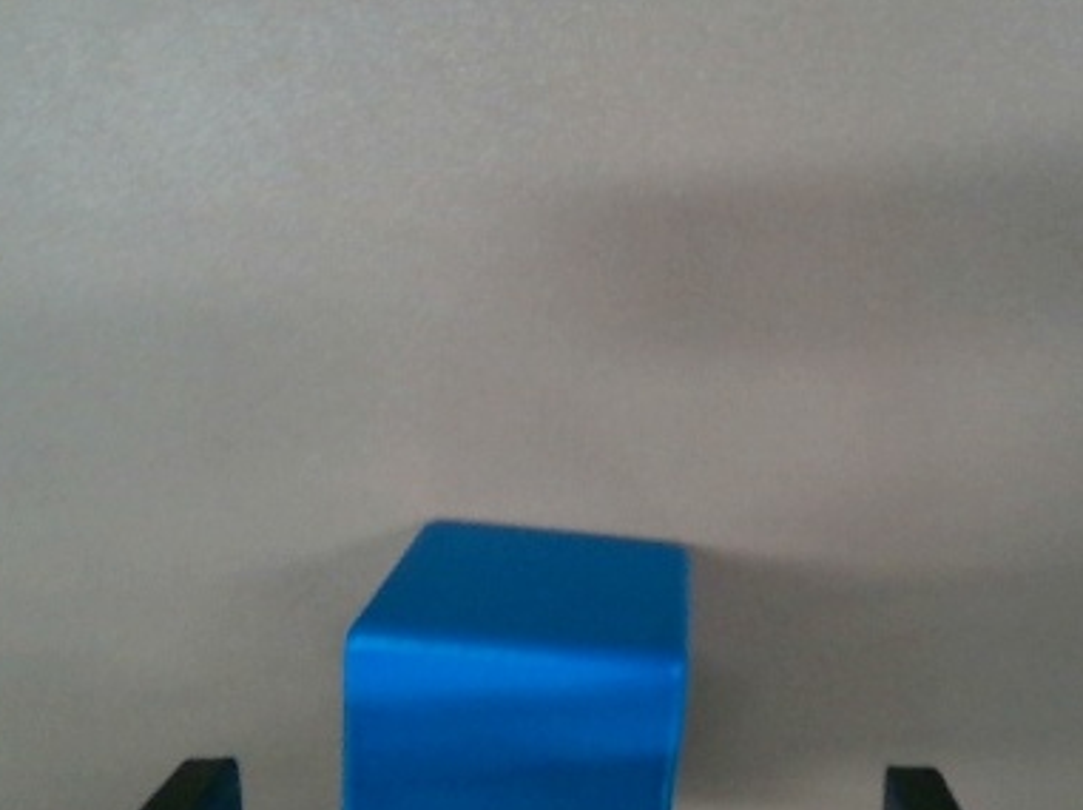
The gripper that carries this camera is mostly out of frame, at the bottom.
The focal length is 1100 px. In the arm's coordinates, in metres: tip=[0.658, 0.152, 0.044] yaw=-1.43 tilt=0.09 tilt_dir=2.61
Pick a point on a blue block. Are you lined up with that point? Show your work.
Blue block: at (518, 734)
Spot straight below the gripper: (574, 794)
Error right in the picture ≈ -0.007 m
Error up in the picture ≈ 0.012 m
Picture right, in the arm's axes = (cos(yaw), sin(yaw)) = (cos(-1.43), sin(-1.43)) = (0.140, -0.990)
Picture up, in the arm's axes = (-sin(yaw), cos(yaw)) = (0.990, 0.140)
Move = error right · picture right + error up · picture up = -0.007 · (0.140, -0.990) + 0.012 · (0.990, 0.140) = (0.011, 0.009) m
New position = tip + move = (0.658, 0.152) + (0.011, 0.009) = (0.669, 0.161) m
Distance to move = √(0.011² + 0.009²) = 0.014 m
Lined up (within 0.02 m)? 0.014 < 0.02, so yes
